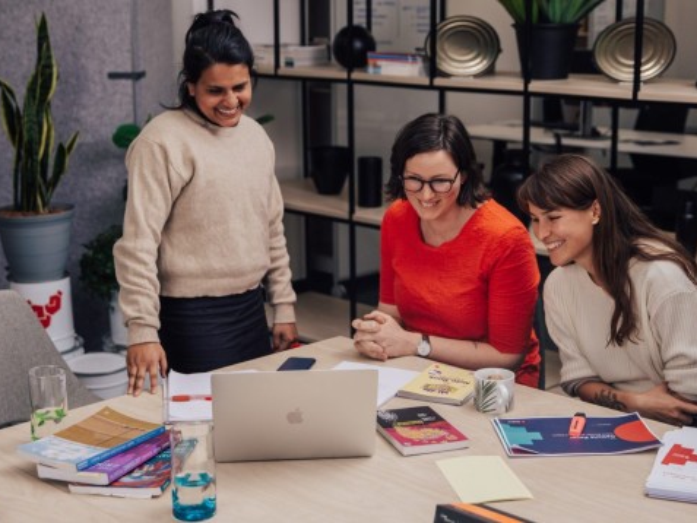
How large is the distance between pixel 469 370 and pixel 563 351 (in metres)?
0.22

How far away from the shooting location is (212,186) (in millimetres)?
2522

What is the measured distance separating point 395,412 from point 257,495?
1.33 ft

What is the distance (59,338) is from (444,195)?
2.04 m

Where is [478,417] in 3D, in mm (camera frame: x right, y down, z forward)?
(252, 301, 2082)

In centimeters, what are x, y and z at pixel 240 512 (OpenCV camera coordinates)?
(-17, 40, 170)

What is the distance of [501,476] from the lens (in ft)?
5.92

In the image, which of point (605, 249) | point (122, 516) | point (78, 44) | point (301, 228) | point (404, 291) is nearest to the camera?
point (122, 516)

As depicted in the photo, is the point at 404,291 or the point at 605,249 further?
the point at 404,291

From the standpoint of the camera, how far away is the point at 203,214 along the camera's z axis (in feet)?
8.29

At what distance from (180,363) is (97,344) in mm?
1739

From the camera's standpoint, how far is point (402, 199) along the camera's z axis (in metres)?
2.54

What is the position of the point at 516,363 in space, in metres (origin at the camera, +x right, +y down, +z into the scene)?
(0.38, 0.23, 2.43)

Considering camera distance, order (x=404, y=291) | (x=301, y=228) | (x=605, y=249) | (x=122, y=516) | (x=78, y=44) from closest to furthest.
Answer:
(x=122, y=516)
(x=605, y=249)
(x=404, y=291)
(x=78, y=44)
(x=301, y=228)

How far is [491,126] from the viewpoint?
5597mm

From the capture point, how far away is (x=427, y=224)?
8.22ft

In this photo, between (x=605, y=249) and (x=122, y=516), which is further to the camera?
(x=605, y=249)

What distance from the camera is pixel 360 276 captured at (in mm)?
5191

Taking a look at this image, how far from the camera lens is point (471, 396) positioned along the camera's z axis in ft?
7.14

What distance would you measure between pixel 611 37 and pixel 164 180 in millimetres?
1701

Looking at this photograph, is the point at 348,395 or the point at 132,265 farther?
the point at 132,265

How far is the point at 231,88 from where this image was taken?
8.05ft

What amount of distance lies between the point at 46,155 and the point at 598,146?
264cm
